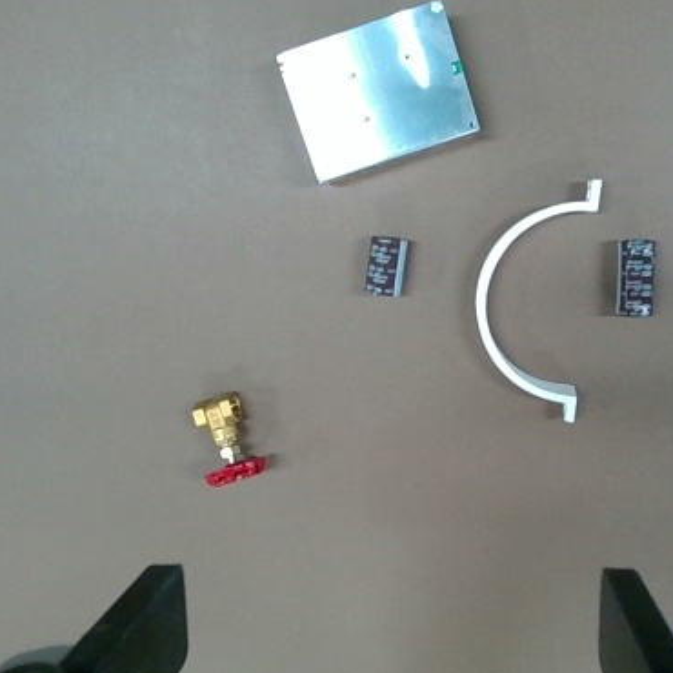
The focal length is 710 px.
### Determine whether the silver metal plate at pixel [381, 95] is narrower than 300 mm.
yes

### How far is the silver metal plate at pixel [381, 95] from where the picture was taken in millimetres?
approx. 530 mm

